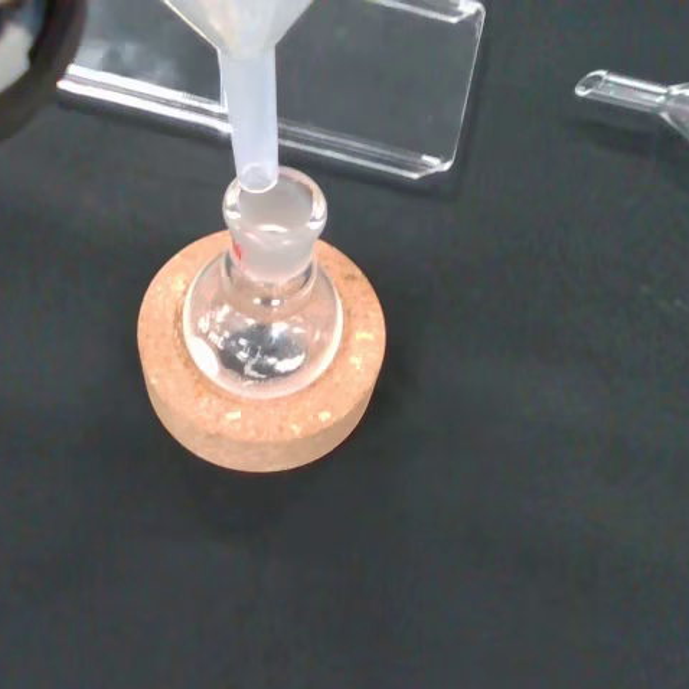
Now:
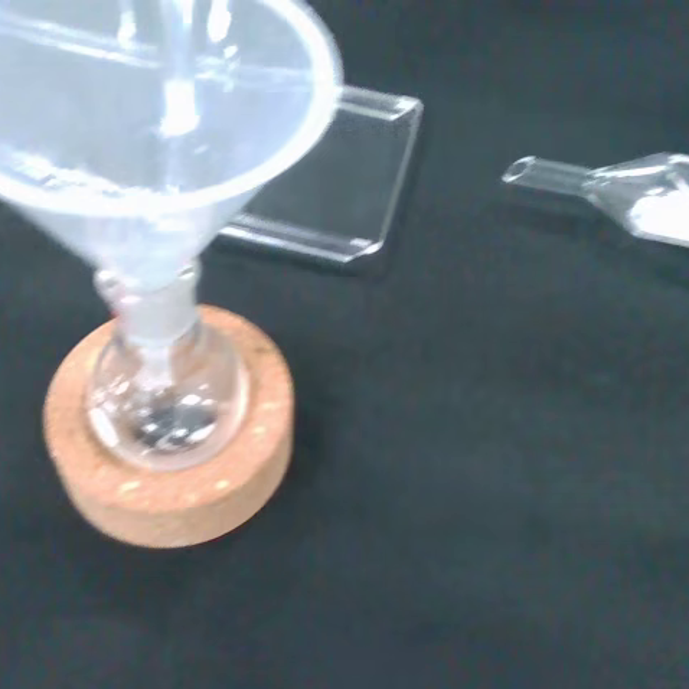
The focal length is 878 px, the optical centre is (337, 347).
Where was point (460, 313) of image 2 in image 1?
[534, 236]
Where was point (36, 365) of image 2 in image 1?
[110, 285]
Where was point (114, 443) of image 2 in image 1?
[215, 372]
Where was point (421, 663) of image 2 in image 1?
[513, 585]
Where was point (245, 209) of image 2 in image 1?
[310, 119]
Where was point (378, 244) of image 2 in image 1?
[449, 162]
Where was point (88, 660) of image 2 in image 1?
[192, 583]
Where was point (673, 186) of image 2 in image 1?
out of view
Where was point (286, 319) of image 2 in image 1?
[359, 240]
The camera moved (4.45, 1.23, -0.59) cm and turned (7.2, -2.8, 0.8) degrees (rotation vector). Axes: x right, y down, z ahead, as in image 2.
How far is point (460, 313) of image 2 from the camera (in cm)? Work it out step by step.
Match in image 1: (534, 236)
Lens distortion: small
With the camera's turn undone = (534, 236) rotated by (-7.2, 2.8, -0.8) degrees = (577, 343)
Parallax in x = 577 - 460 = 117 px
Pixels from centre = 577 - 337 = 240 px
Depth = (focal length · move right - pixels from centre · move ahead) / parallax = (878 · 4.45 - 240 · (-0.59)) / 117 = (3907.1 - (-141.6)) / 117 = 4048.7 / 117 = 34.6 cm
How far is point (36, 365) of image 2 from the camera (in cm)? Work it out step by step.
Match in image 1: (110, 285)
Lens distortion: small
With the camera's turn undone = (110, 285) rotated by (-7.2, 2.8, -0.8) degrees = (155, 398)
Parallax in x = 155 - 36 = 119 px
Pixels from centre = 155 - 337 = -182 px
Depth = (focal length · move right - pixels from centre · move ahead) / parallax = (878 · 4.45 - (-182) · (-0.59)) / 119 = (3907.1 - 107.38) / 119 = 3799.72 / 119 = 31.9 cm
